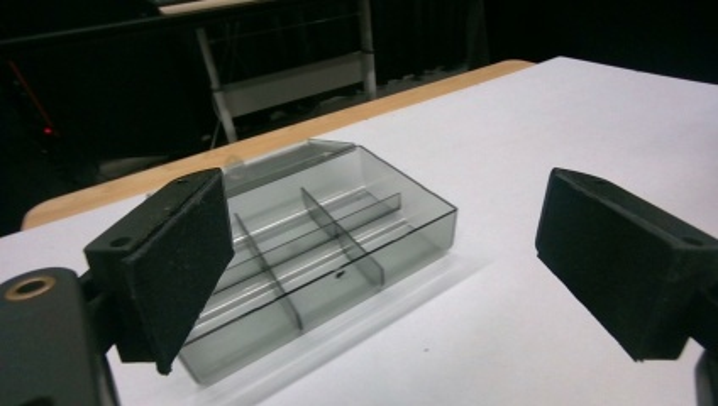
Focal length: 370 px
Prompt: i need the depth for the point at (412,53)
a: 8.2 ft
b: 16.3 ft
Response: a

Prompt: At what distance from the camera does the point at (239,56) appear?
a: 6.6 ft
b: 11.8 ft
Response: a

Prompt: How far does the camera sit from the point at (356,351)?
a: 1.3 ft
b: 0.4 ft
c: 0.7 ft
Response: c

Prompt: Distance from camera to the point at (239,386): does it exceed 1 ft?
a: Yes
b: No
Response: b

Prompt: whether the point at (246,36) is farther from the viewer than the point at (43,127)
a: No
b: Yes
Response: b

